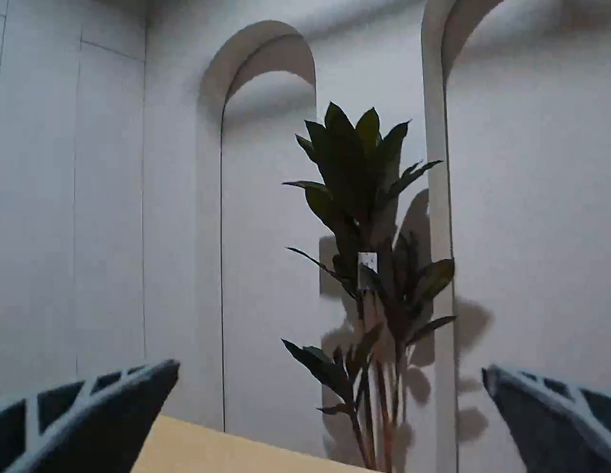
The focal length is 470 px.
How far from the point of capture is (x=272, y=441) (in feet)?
7.69

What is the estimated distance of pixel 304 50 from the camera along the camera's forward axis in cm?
236.3

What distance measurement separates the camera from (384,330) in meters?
1.69

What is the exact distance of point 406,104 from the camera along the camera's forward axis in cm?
176.3

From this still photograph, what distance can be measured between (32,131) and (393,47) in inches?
71.93

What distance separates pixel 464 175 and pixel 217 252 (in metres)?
1.44

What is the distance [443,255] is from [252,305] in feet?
3.71

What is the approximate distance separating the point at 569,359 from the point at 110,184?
243.0 centimetres

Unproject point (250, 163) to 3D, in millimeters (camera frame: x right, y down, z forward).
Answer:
(-309, -403, 2568)

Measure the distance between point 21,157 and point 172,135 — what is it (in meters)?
0.79

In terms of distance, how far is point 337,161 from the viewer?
1.56 m

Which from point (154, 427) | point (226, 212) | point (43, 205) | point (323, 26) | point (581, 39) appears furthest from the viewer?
point (226, 212)

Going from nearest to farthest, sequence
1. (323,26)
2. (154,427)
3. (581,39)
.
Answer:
(154,427), (581,39), (323,26)

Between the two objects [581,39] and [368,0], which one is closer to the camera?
[581,39]

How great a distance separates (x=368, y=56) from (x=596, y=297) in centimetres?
127.0

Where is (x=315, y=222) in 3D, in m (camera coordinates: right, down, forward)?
(0.044, -0.069, 2.253)

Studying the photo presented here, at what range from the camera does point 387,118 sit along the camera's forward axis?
181.2 centimetres

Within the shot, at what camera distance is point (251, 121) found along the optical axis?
8.455ft

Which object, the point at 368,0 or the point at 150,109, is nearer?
the point at 368,0

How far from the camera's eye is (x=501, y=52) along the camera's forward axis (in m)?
1.74

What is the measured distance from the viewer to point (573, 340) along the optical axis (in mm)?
1524

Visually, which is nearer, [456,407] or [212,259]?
[456,407]

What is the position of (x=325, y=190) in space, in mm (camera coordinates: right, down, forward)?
(67, -164, 1646)
